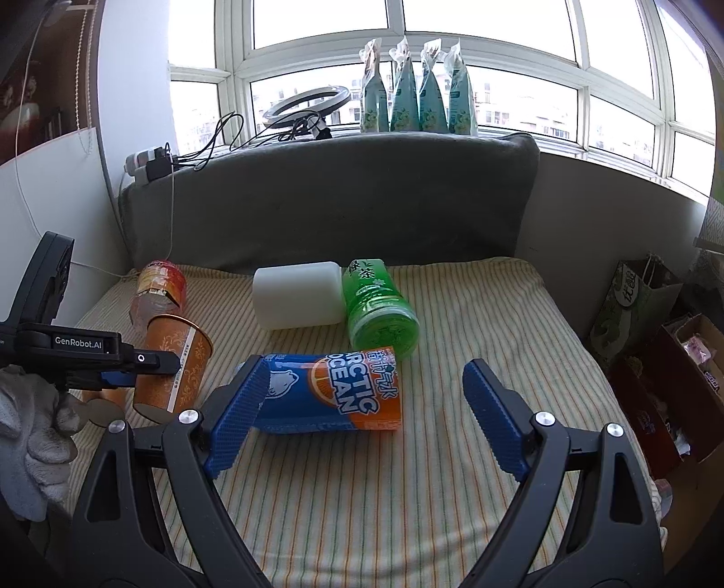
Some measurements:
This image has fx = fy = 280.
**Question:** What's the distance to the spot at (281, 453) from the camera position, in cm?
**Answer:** Close to 18.5 centimetres.

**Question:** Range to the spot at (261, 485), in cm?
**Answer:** That's 16.1 centimetres.

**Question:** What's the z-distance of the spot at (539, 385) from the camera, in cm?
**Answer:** 21.1 centimetres, roughly.

